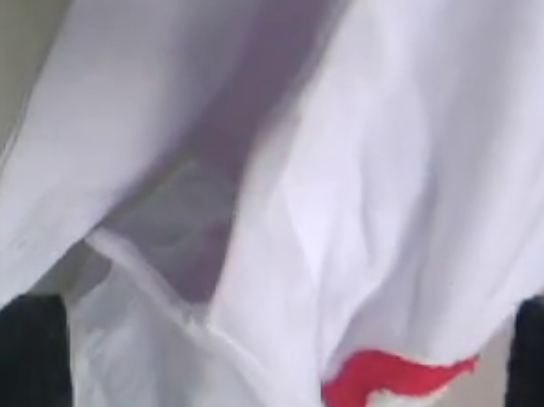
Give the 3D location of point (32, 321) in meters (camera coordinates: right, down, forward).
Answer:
(-0.027, 0.013, 0.107)

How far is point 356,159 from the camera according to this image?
19.0 cm

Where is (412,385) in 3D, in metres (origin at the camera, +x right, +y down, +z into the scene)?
(0.033, 0.043, 0.222)

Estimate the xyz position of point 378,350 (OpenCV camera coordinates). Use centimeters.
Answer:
(2.5, 3.5, 22.0)

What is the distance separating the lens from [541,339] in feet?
0.35

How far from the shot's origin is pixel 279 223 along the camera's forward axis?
187 mm

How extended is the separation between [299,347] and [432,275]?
1.31 inches

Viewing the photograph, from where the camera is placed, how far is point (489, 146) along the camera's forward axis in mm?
187

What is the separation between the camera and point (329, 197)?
19.1 cm

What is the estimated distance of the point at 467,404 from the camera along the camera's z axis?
378 mm

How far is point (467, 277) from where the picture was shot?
7.85 inches

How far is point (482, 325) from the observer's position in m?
0.21

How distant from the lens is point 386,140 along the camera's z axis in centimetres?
19.1

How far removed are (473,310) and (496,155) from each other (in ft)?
0.12
